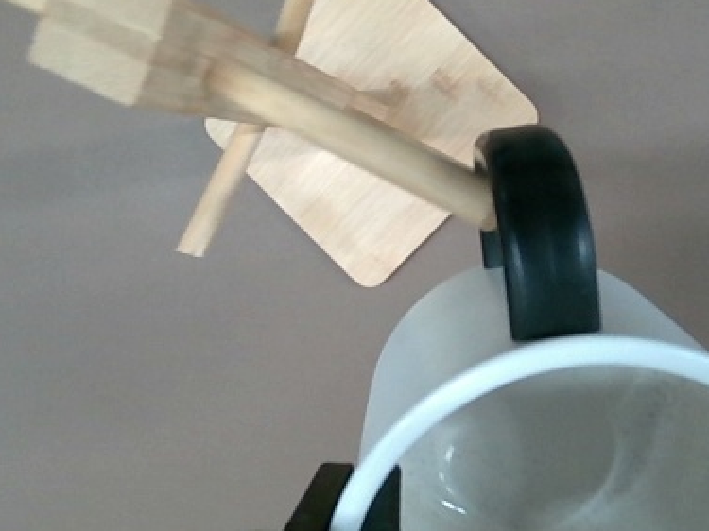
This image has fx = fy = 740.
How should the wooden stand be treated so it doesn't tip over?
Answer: Avoid bumping or pulling its pegs.
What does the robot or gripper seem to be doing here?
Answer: It seems to be hanging a white mug by its handle on a wooden peg, or taking it off.
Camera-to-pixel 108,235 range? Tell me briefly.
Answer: 20.8in, roughly.
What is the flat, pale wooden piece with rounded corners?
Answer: It looks like the base of a wooden stand with pegs.
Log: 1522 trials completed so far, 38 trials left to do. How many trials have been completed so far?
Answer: 1522 trials
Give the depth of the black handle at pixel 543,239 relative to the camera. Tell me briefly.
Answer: 4.9in or so.
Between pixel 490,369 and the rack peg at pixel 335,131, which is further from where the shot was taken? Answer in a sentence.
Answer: The rack peg at pixel 335,131 lies farther out.
